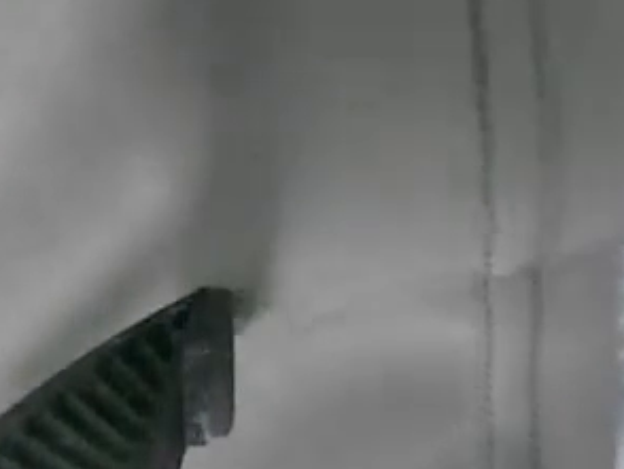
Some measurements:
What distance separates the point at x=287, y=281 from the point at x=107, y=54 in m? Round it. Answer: 0.04 m
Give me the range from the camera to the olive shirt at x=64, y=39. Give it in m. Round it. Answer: 0.12 m
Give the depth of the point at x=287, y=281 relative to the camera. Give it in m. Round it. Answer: 0.14 m
